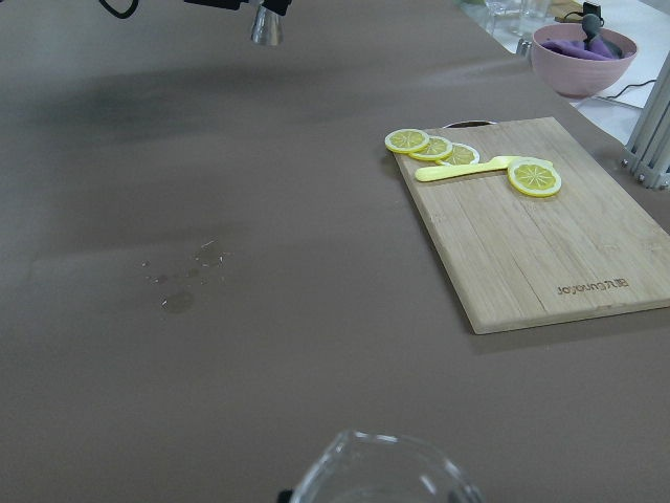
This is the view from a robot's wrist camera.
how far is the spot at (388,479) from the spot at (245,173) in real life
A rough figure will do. 41 centimetres.
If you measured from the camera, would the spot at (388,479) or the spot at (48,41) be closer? The spot at (388,479).
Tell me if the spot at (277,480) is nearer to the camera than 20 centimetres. Nope.
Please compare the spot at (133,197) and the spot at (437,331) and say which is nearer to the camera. The spot at (437,331).
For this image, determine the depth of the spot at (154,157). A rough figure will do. 65 centimetres.
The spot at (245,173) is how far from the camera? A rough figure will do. 62 centimetres.
